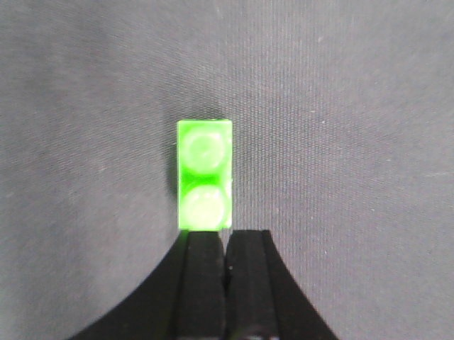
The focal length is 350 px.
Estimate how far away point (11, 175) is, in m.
0.228
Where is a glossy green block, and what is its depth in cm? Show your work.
Location: (203, 144)
Edges: (178, 175), (230, 175)
Apparent size = 230 - 178 = 52 px
True size: about 2.9 cm
Depth = focal length * true size / apparent size = 350 * 2.9 / 52 = 19.5 cm
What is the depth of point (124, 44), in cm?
22.3
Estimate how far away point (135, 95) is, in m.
0.227
